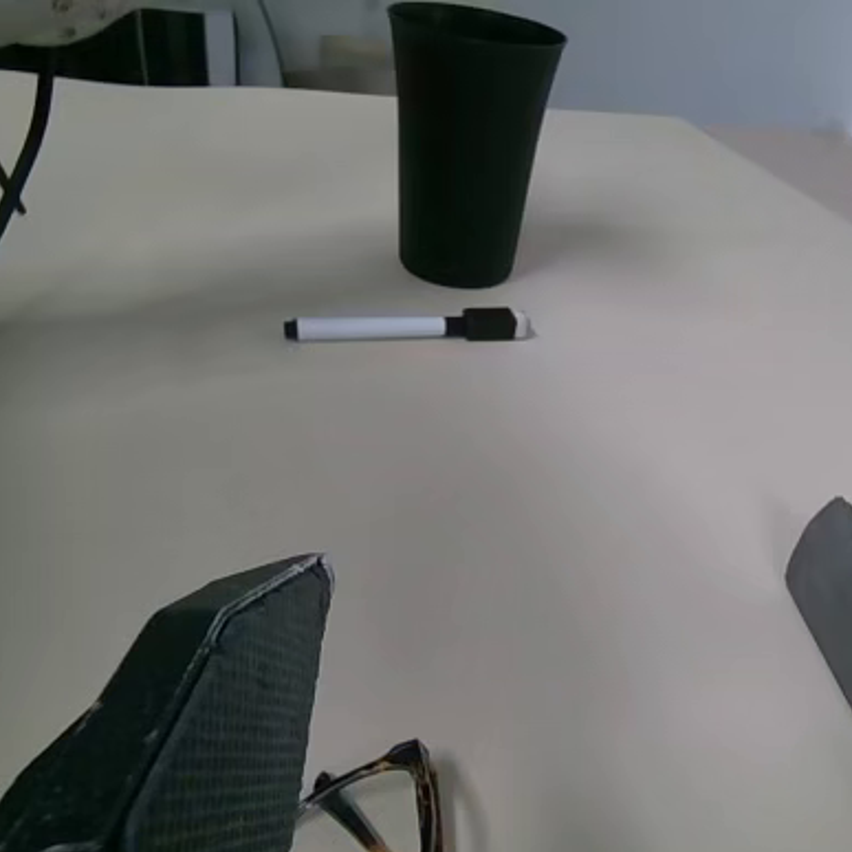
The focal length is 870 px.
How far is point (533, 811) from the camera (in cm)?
21.8
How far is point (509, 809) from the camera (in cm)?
21.7
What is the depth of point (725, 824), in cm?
22.3
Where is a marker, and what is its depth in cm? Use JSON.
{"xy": [481, 324], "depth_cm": 39.7}
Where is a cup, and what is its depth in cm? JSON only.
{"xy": [452, 153], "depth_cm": 39.3}
